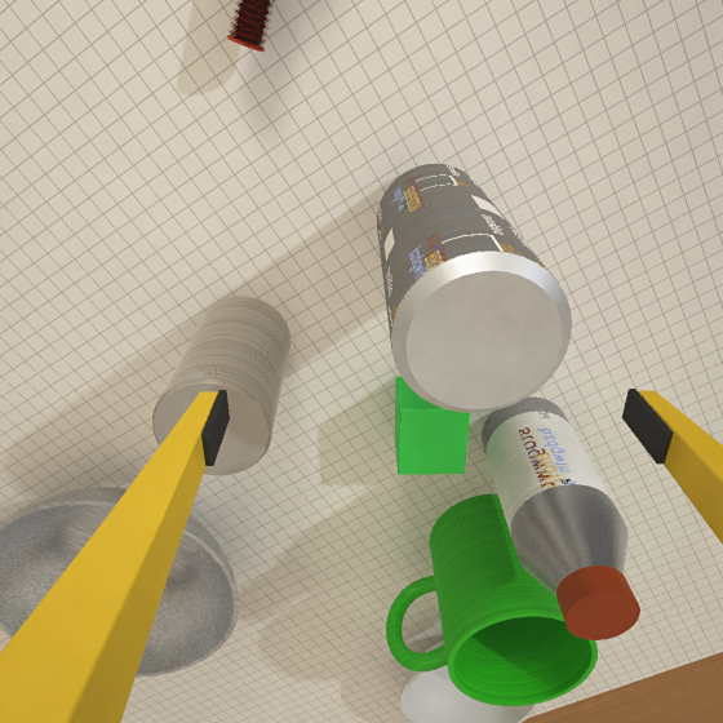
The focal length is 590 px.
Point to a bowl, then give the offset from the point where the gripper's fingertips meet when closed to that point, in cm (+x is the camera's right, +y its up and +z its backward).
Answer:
(186, 598), offset (-13.4, -15.0, -25.4)

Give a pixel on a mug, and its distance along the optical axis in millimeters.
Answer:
[482, 599], 311 millimeters

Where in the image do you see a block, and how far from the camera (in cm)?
(427, 435), 30.9 cm

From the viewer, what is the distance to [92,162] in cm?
27.3

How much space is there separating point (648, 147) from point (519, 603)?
0.756 ft

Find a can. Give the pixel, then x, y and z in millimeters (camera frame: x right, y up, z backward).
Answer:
(465, 295), at (29, 18, -163)

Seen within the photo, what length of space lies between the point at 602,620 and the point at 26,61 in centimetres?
33.7

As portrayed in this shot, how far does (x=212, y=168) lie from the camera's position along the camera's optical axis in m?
0.28

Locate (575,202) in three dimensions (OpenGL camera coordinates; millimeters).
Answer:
(103, 77, -284)

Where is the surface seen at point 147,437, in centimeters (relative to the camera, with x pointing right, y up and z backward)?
(-12.7, -4.5, -34.9)

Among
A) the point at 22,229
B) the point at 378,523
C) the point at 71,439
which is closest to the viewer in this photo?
the point at 22,229

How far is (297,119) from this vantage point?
10.43 inches

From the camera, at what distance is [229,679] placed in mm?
463

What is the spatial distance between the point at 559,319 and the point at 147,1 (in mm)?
212

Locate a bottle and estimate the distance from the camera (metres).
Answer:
(560, 517), 0.260 metres

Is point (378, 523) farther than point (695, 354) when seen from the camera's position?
Yes

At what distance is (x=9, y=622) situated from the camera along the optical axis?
14.29 inches

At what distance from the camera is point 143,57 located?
0.828 feet

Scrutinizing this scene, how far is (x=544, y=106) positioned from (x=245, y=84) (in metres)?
0.13

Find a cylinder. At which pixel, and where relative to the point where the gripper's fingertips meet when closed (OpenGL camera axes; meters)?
[238, 364], offset (-0.068, 0.009, -0.102)

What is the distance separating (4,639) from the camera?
0.44 metres

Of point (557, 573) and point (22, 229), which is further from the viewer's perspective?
point (22, 229)

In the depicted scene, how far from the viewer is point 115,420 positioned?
0.34m
